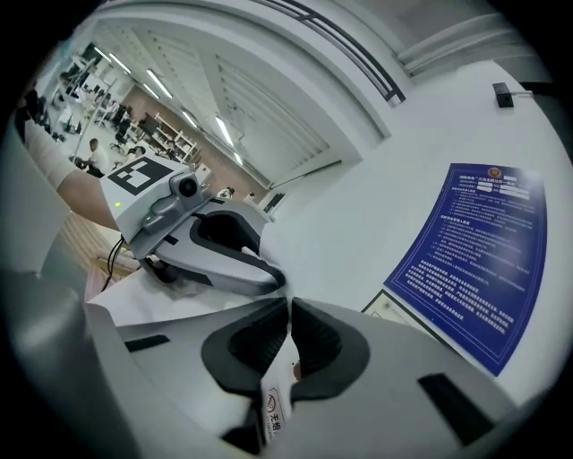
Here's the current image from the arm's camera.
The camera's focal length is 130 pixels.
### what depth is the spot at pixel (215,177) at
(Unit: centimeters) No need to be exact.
Looking through the camera, the spot at pixel (215,177) is about 545 centimeters away.

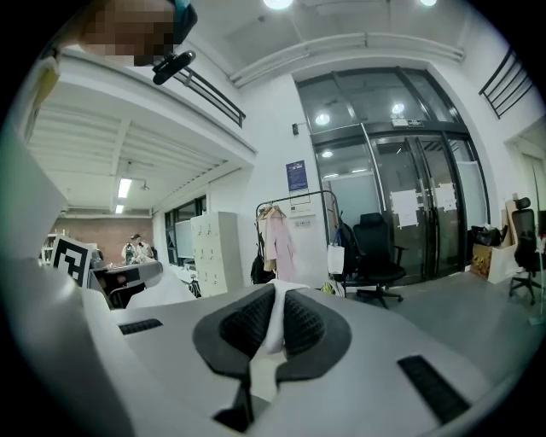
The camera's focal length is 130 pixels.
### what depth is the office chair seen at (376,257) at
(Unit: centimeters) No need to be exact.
Looking through the camera, the office chair seen at (376,257) is about 153 centimeters away.

